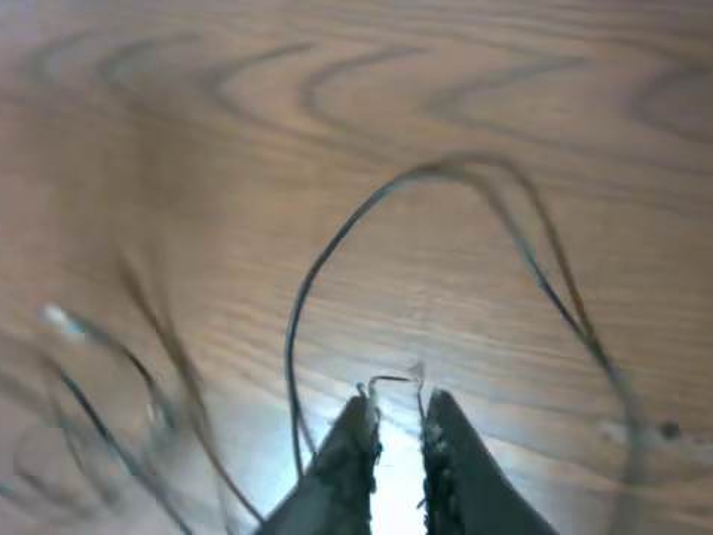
Check whether the distance from the camera to pixel (168, 162) exceeds 30 cm. Write 1 for yes and 0 for no. -> 1
I'm trying to tell which is farther from the camera, pixel (354, 324) or pixel (106, 127). -> pixel (106, 127)
Say the depth of pixel (187, 436). [cm] -> about 40.5 cm
is the camera less than 51 cm away from pixel (324, 363)
Write 1 for yes and 0 for no. -> 1
In this photo, does pixel (48, 211) lie less than 30 cm from the point the shot was taken from? Write 1 for yes and 0 for no. -> 0
distance from camera to pixel (138, 409), in cm? -> about 42.1 cm
